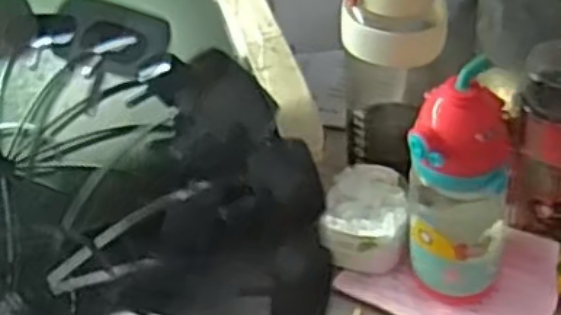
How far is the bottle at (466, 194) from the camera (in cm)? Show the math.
Opposite edges: (462, 66), (467, 303)
Real span ≈ 18.5 cm
Span in pixels = √((467 − 462)² + (303 − 66)²) = 237 px
Focal length ≈ 830 px
Distance from the camera = focal length × real span / span in pixels = 830 × 18.5 / 237 = 64.8 cm
